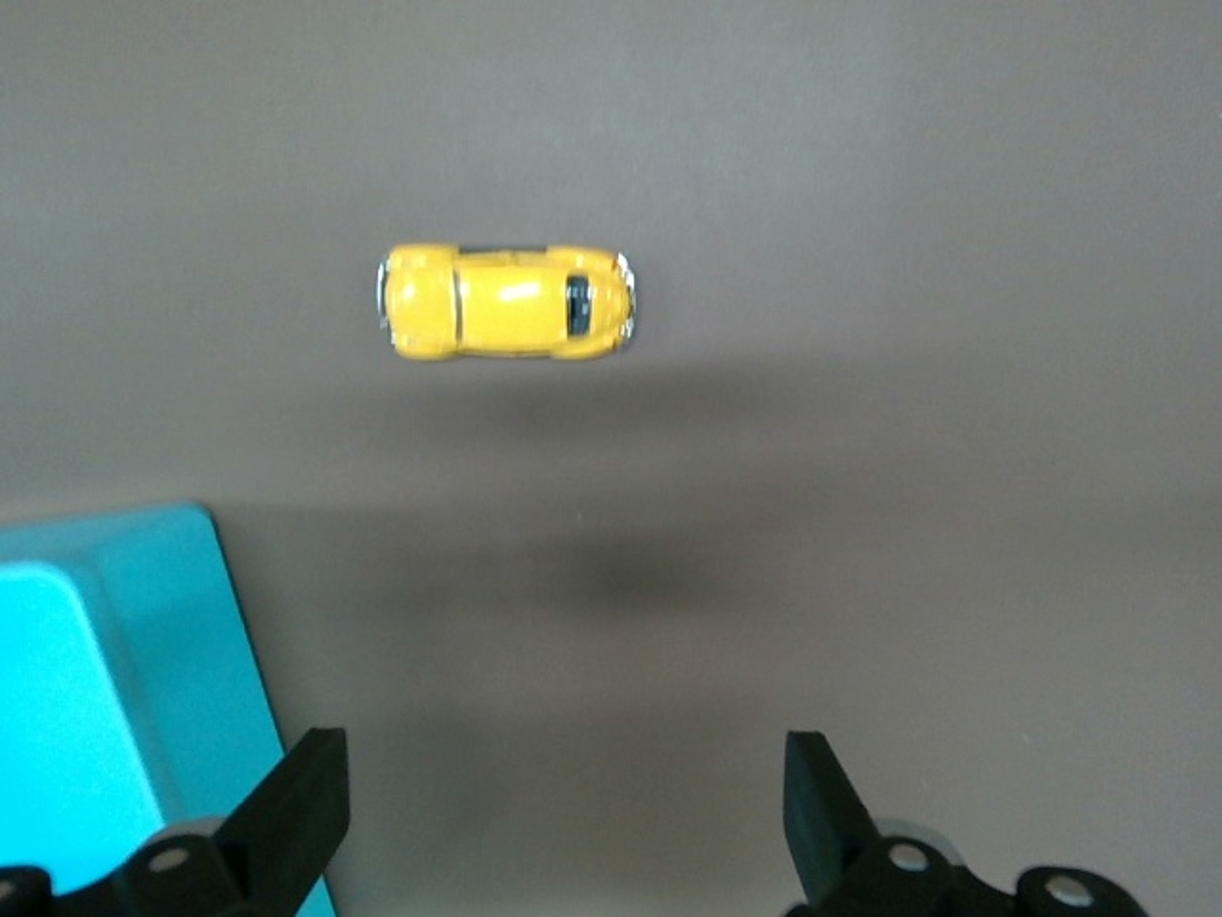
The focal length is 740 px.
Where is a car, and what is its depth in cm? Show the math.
Pixel: (451, 300)
Edge pixels: (377, 301), (634, 301)
Size in pixels = 634 - 377 = 257 px
True size ~ 11.1 cm
Depth = focal length * true size / size in pixels = 740 * 11.1 / 257 = 32.0 cm
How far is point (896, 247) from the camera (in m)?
0.32
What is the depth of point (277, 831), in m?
0.12
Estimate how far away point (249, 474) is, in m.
0.36
